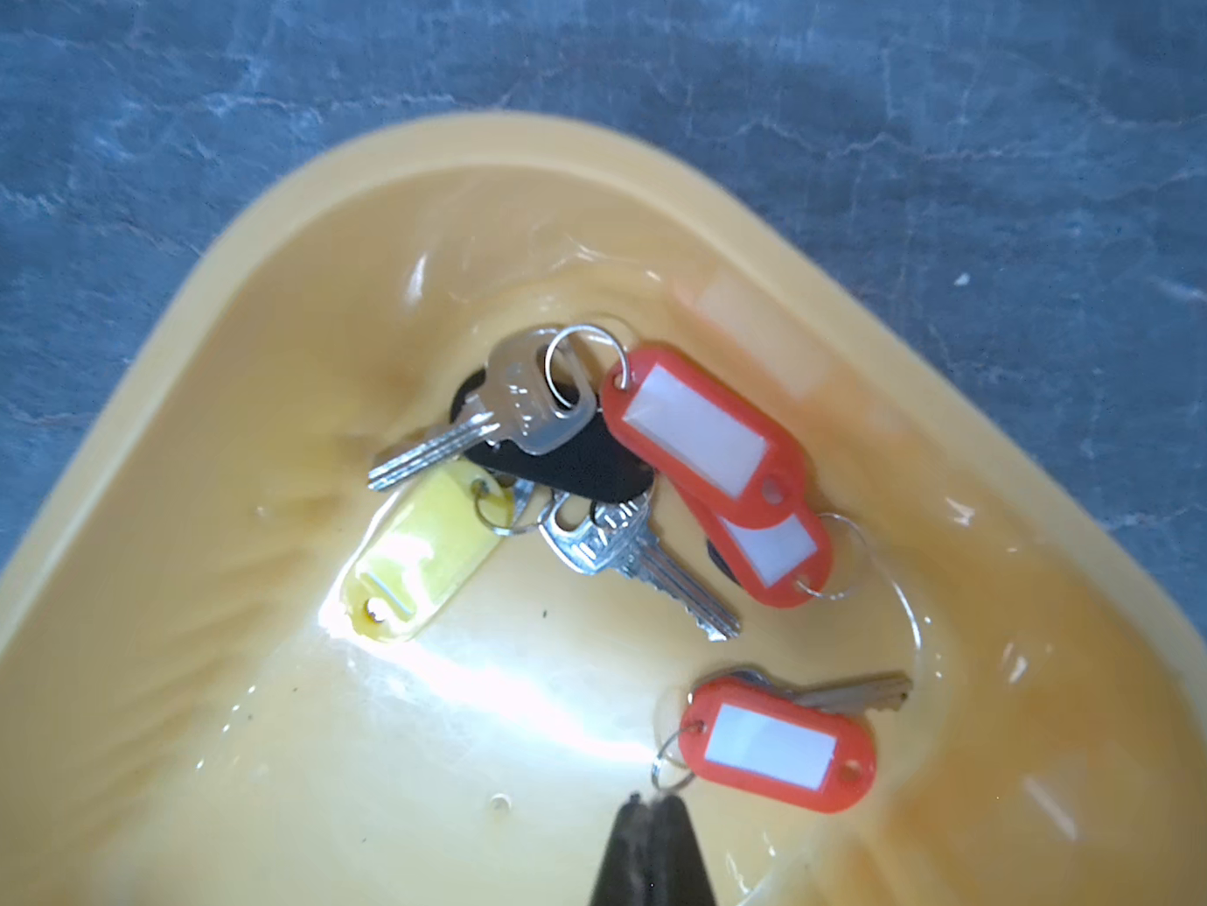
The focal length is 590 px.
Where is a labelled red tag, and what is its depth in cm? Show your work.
Location: (775, 556)
Edge pixels: (723, 558), (804, 505)
Size in the image = sqrt((804 - 723)^2 + (558 - 505)^2) = 97 px
True size: about 2.1 cm
Distance = focal length * true size / size in the image = 590 * 2.1 / 97 = 12.8 cm
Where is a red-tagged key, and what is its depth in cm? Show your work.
Location: (763, 746)
Edge pixels: (684, 716), (872, 782)
Size in the image = sqrt((872 - 684)^2 + (782 - 716)^2) = 199 px
True size: about 4.6 cm
Distance = focal length * true size / size in the image = 590 * 4.6 / 199 = 13.6 cm
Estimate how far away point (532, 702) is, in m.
0.144
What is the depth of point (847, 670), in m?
0.140
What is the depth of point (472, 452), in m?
0.133
